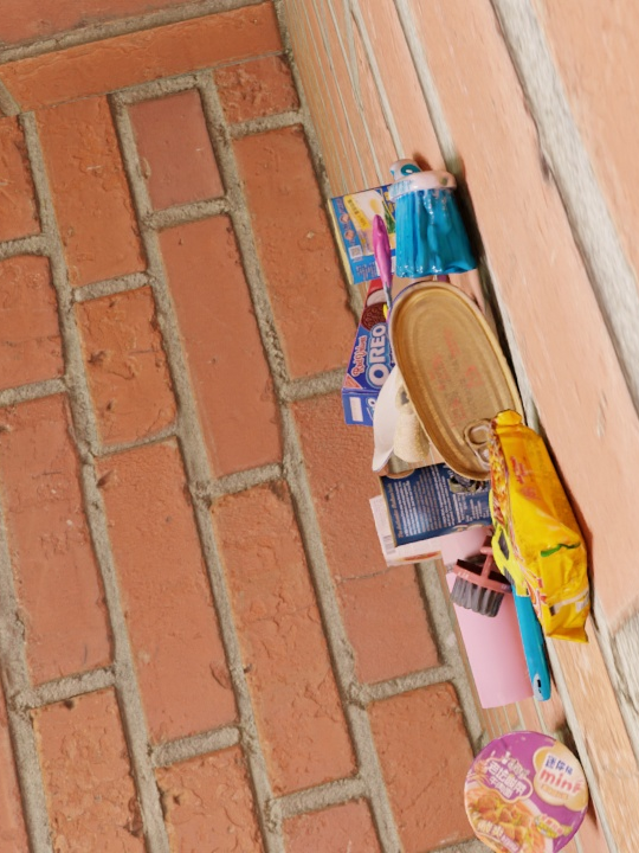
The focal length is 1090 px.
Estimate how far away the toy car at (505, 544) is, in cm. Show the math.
Opposite edges: (491, 488), (522, 596)
True size across the view ≈ 9.6 cm
Size in the image = √((522 − 491)² + (596 − 488)²) = 112 px
Distance = focal length × true size / size in the image = 1090 × 9.6 / 112 = 93.4 cm
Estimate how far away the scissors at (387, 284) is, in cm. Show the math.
Opposite edges: (371, 221), (392, 359)
True size across the view ≈ 10.9 cm
Size in the image = √((392 − 371)² + (359 − 221)²) = 140 px
Distance = focal length × true size / size in the image = 1090 × 10.9 / 140 = 84.9 cm
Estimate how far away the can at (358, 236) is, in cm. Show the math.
Opposite edges: (357, 191), (377, 278)
True size across the view ≈ 9.7 cm
Size in the image = √((377 − 357)² + (278 − 191)²) = 89 px
Distance = focal length × true size / size in the image = 1090 × 9.7 / 89 = 118.8 cm
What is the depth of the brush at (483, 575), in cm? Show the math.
Opposite edges: (463, 558), (494, 617)
True size across the view ≈ 6.4 cm
Size in the image = √((494 − 463)² + (617 − 558)²) = 67 px
Distance = focal length × true size / size in the image = 1090 × 6.4 / 67 = 104.1 cm
